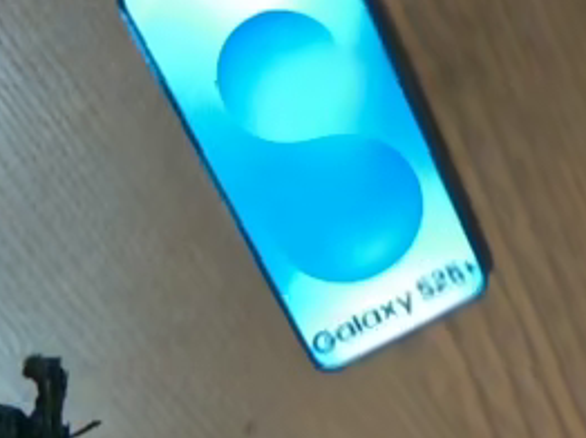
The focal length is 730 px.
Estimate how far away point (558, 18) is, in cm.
27.9
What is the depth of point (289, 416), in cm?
28.7
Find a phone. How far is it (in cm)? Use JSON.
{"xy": [253, 14], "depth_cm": 24.4}
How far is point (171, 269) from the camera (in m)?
0.263
